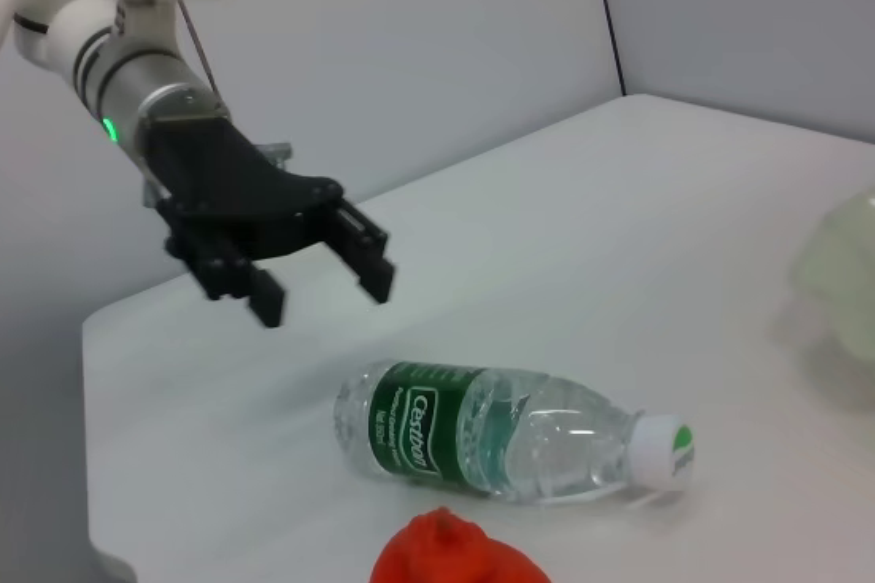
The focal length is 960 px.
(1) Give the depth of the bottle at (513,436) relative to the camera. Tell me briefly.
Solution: Its depth is about 44.1 cm.
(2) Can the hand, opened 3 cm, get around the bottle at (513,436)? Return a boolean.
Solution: false
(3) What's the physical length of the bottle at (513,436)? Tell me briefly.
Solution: 18.1 cm or so.
